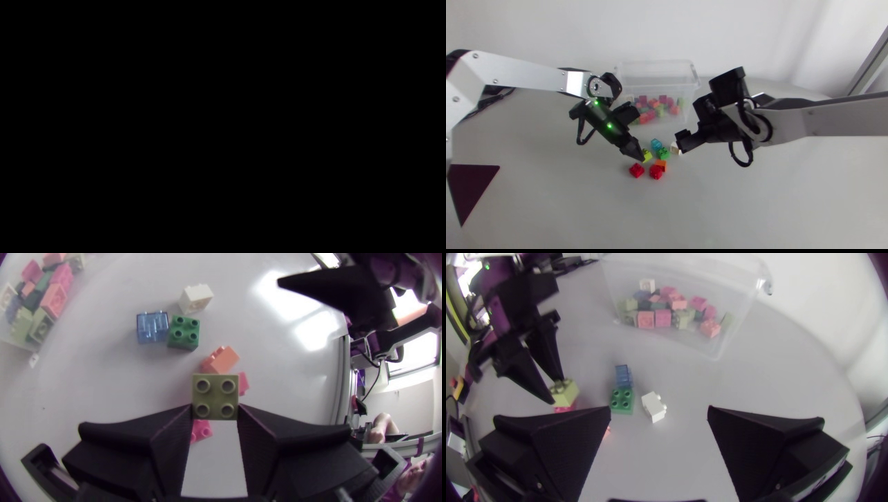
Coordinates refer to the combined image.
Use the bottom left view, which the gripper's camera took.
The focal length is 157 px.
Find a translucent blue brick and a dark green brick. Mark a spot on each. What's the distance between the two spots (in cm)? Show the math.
Translucent blue brick: at (153, 325), depth: about 13.8 cm
Dark green brick: at (183, 332), depth: about 15.7 cm
Difference across the image: about 2.7 cm
Depth difference = 15.7 - 13.8 = 1.9 cm
Total distance = sqrt(difference across the image^2 + depth difference^2) = sqrt(2.7^2 + 1.9^2) = 3.3 cm
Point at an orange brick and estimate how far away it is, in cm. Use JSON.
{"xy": [221, 360], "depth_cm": 15.6}
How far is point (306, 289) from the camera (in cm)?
9.6
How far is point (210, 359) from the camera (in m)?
0.156
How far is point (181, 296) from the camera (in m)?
0.173
